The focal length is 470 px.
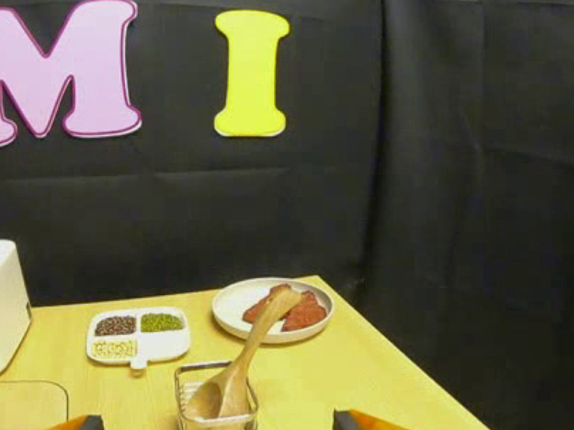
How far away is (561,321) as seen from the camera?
0.842 m

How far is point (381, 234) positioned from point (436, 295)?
9.06 inches

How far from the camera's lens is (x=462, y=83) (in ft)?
3.182

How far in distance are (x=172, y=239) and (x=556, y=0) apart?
1.060m

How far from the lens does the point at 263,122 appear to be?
99.3cm

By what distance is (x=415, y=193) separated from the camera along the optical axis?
1091 mm

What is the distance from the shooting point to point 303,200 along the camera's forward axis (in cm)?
108.2

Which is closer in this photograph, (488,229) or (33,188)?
(33,188)

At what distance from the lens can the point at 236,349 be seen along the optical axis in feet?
2.125

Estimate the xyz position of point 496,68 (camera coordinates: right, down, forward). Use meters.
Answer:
(0.487, -0.368, 0.901)

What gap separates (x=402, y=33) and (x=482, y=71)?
25.5cm

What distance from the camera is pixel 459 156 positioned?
1.001 m

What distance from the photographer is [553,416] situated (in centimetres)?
83.6

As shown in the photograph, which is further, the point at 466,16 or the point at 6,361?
the point at 466,16

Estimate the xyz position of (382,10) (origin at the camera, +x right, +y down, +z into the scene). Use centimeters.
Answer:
(27.7, -61.3, 108.4)

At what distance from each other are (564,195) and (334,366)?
637 millimetres

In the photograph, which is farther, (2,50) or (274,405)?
(2,50)
